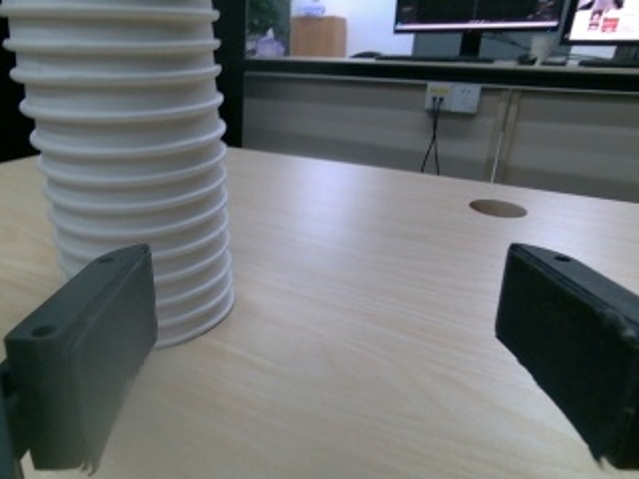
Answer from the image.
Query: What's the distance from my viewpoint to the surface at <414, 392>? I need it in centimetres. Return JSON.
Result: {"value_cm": 18.8}
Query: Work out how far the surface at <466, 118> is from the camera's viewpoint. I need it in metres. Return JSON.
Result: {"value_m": 1.472}
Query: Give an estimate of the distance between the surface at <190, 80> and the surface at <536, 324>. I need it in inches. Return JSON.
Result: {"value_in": 5.8}
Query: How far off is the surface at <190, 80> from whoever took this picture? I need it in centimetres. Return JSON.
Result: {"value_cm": 17.0}
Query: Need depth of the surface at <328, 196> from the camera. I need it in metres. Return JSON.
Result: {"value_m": 0.425}
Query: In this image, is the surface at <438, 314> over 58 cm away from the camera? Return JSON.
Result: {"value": false}
